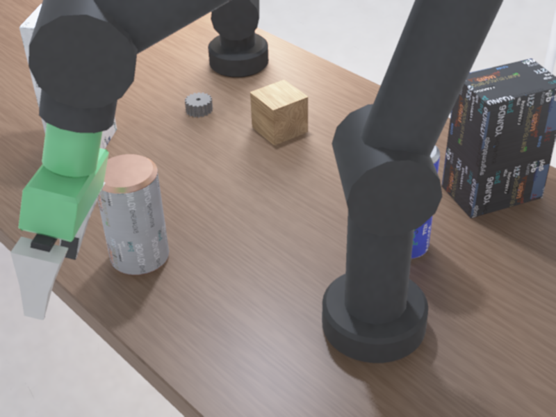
- the spot at (x=489, y=144) / the gear located at (x=199, y=105) distance (centimeters): 42.4
- the gear located at (x=199, y=105) depth (from camera) (centimeters): 114.1
- proximity winner the block located at (x=279, y=112) vs the box located at (x=501, y=137): box
- more distant: the can located at (x=133, y=215) or the spot at (x=554, y=36): spot at (x=554, y=36)
